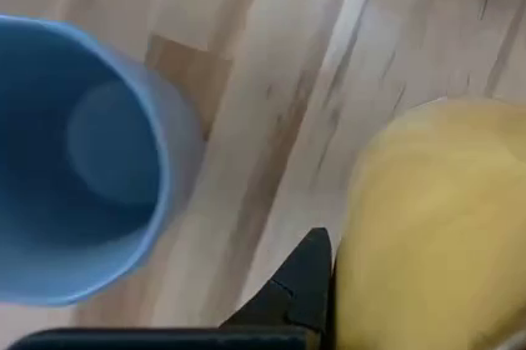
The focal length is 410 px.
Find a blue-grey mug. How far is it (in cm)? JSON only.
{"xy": [55, 145], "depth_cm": 19.8}
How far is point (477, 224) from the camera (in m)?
0.064
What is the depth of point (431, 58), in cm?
21.8
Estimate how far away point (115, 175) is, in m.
0.212
